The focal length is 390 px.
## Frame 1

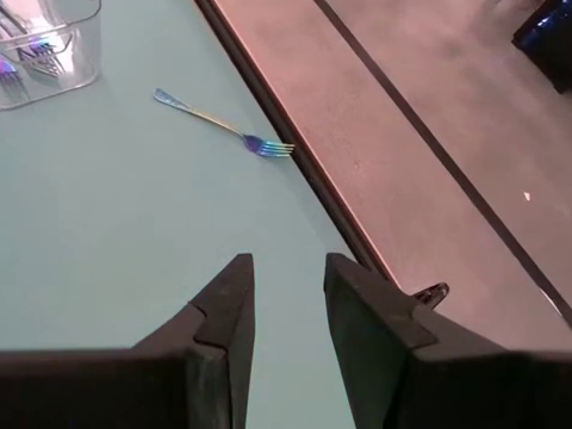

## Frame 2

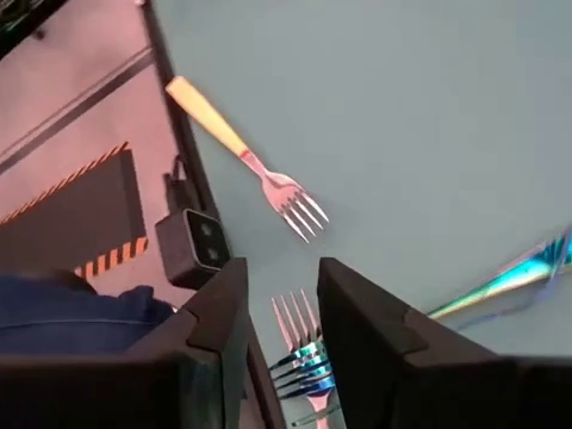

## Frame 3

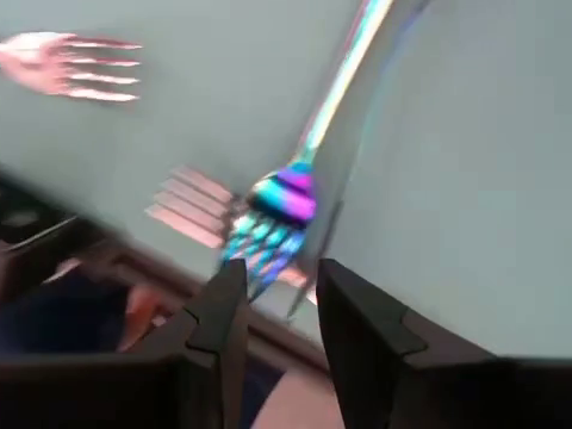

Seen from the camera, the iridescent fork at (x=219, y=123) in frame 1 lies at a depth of 0.52 m.
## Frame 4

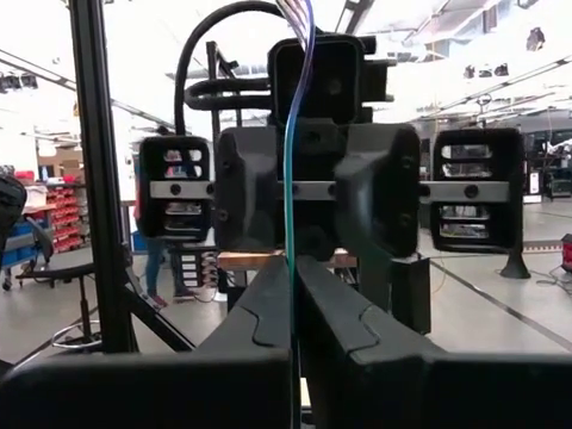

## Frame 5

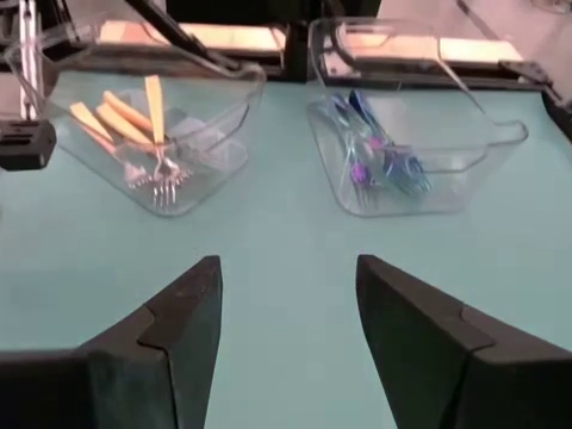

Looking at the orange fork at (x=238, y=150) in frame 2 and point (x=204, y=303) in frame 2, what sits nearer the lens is point (x=204, y=303) in frame 2.
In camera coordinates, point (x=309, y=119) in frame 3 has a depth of 0.16 m.
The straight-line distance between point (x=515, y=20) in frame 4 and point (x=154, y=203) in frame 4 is 6.02 m.
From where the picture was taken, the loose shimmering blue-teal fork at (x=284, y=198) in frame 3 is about 0.15 m away.
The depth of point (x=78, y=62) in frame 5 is 0.55 m.
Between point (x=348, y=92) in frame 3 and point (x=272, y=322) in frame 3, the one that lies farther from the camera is point (x=272, y=322) in frame 3.
